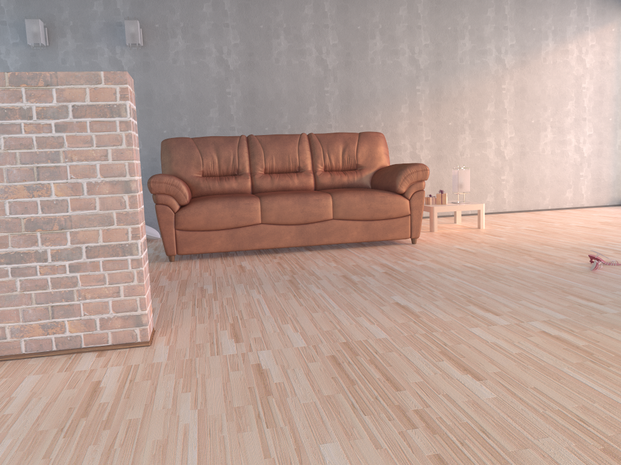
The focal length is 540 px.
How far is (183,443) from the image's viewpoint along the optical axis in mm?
1363

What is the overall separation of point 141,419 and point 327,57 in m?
4.94

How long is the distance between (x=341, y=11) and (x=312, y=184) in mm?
2210

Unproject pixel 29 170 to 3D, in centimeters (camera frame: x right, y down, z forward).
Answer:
(-103, -23, 197)

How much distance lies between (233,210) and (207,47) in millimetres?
2345

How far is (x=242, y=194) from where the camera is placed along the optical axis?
4403mm

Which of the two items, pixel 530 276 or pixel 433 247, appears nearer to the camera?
pixel 530 276

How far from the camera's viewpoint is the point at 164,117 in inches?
217

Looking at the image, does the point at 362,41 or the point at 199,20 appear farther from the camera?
the point at 362,41

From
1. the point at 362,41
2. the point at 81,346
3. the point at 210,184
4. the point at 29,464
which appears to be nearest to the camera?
the point at 29,464

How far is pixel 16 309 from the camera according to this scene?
6.60 ft

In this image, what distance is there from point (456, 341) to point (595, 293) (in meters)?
1.05

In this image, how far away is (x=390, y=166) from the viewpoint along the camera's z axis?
15.4ft

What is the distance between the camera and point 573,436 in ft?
4.34

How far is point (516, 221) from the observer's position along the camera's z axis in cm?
555

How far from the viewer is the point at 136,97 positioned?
214 inches

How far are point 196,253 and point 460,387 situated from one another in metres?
2.74

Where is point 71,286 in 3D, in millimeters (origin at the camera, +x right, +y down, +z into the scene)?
(-908, 206, 2042)

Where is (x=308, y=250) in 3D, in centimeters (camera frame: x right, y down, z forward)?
(-2, 14, 429)

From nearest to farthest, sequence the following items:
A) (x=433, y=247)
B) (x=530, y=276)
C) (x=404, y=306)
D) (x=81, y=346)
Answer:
(x=81, y=346)
(x=404, y=306)
(x=530, y=276)
(x=433, y=247)

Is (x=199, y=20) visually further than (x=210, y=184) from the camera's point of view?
Yes

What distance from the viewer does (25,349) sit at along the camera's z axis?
2.04 m

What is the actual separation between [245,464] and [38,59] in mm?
5175
